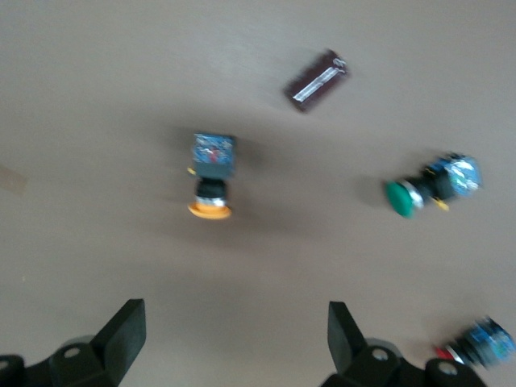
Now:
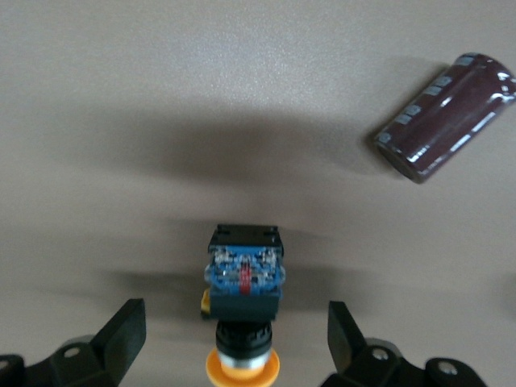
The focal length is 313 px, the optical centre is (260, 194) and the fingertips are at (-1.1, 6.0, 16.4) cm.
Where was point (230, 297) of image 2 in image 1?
[206, 163]
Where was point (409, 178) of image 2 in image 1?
[301, 111]
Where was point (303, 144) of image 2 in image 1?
[252, 91]
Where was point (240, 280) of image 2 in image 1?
[211, 155]
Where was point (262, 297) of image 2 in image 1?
[222, 165]
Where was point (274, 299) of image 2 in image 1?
[229, 167]
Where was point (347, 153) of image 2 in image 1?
[272, 97]
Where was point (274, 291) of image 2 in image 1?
[228, 162]
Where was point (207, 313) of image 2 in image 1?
[192, 174]
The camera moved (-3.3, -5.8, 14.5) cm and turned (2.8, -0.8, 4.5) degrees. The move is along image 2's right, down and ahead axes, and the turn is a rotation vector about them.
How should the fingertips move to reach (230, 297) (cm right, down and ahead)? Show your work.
Same point in image 1: (206, 163)
Lens distortion: small
Without the rotation = (206, 163) rotated by (-2.8, 0.8, -4.5) degrees = (209, 183)
Shift in y = 183 - 297 = -114 px
Pixels from centre = 183 - 194 = -11 px
Depth = (focal length · move down - pixels from centre · move ahead) / shift = (313 · (-5.8) - (-11) · 14.5) / (-114) = (-1815.4 - (-159.5)) / (-114) = -1655.9 / (-114) = 14.5 cm
Right of the camera = (x - centre x) · depth / focal length = (230 - 260) · 14.5 / 313 = -1.4 cm
Down from the camera = (y - centre y) · depth / focal length = (297 - 194) · 14.5 / 313 = 4.8 cm
From the fingertips = (right, down, depth) - fingertips = (-1.4, 4.8, 14.5) - (-1.1, 6.0, 16.4) = (-0.3, -1.2, -1.9) cm
If I closed now, would that point be between the fingertips? maybe
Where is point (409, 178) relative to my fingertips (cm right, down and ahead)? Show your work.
Same point in image 1: (301, 111)
Lens distortion: small
Without the rotation = (301, 111) rotated by (-2.8, 0.8, -4.5) degrees = (299, 124)
Shift in x = 299 - 409 = -110 px
Pixels from centre = 299 - 260 = 39 px
Depth = (focal length · move right - pixels from centre · move ahead) / shift = (313 · (-3.3) - 39 · 14.5) / (-110) = (-1032.9 - 565.5) / (-110) = -1598.4 / (-110) = 14.5 cm
Right of the camera = (x - centre x) · depth / focal length = (409 - 260) · 14.5 / 313 = 6.9 cm
Down from the camera = (y - centre y) · depth / focal length = (178 - 194) · 14.5 / 313 = -0.7 cm
From the fingertips = (right, down, depth) - fingertips = (6.9, -0.7, 14.5) - (-1.1, 6.0, 16.4) = (8.0, -6.7, -1.9) cm
If I closed now, would that point be between the fingertips? no
